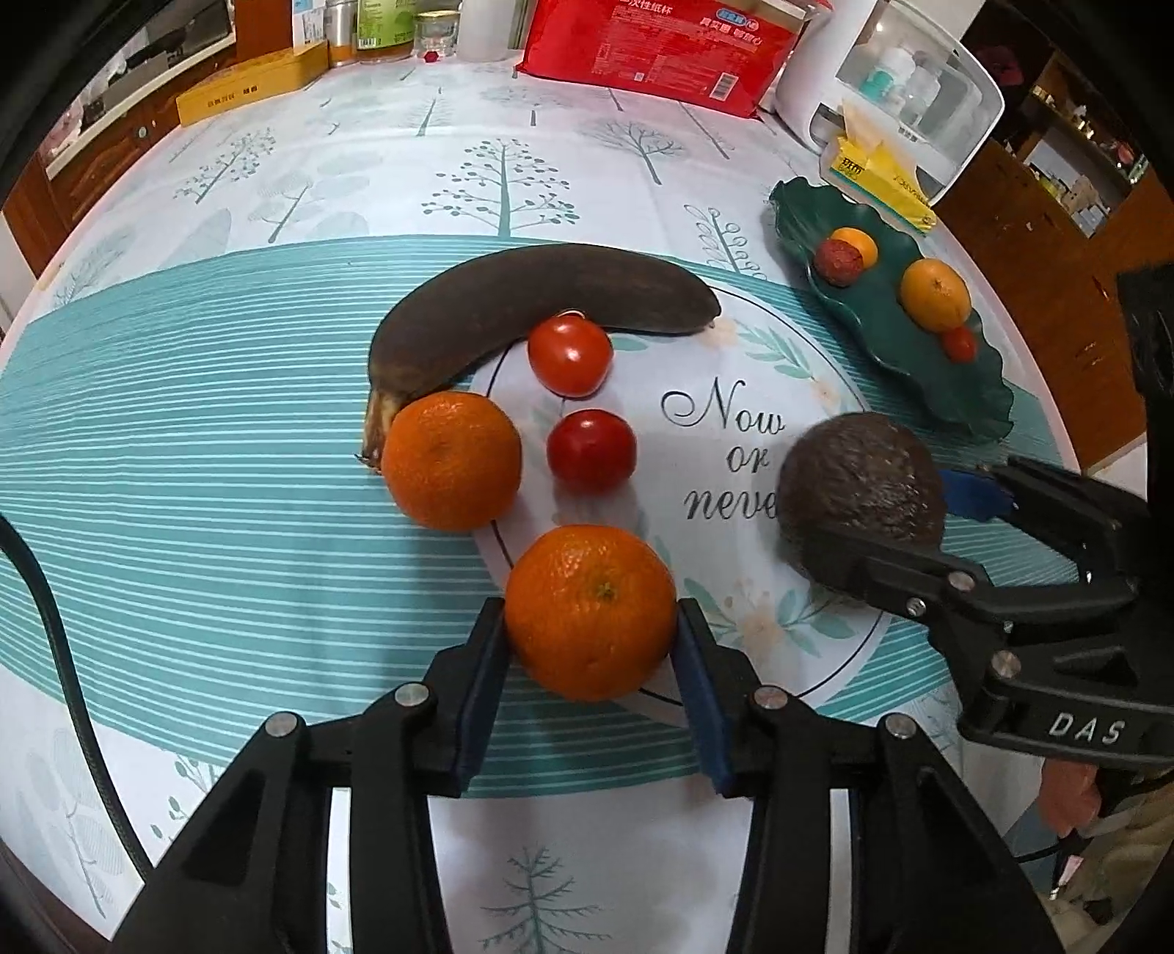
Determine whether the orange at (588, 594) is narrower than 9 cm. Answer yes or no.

yes

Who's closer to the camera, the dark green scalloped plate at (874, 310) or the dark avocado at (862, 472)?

the dark avocado

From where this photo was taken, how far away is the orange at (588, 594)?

9.8 cm

